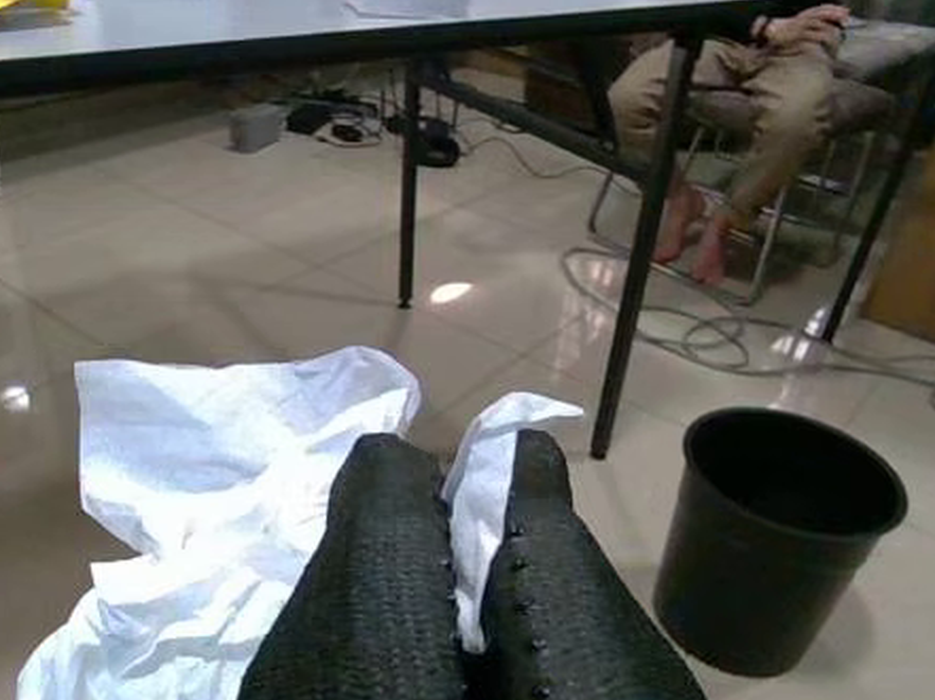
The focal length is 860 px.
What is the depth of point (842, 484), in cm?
102.4
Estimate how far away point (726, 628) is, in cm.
97.7
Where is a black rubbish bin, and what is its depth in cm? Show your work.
Position in the image: (741, 595)
Opposite edges: (682, 479), (838, 593)
Size in the image = √((838 - 682)² + (593 - 479)²) = 193 px
Real size ≈ 20.1 cm
Distance from the camera = focal length · real size / size in the image = 860 · 20.1 / 193 = 89.6 cm
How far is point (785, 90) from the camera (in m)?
1.602
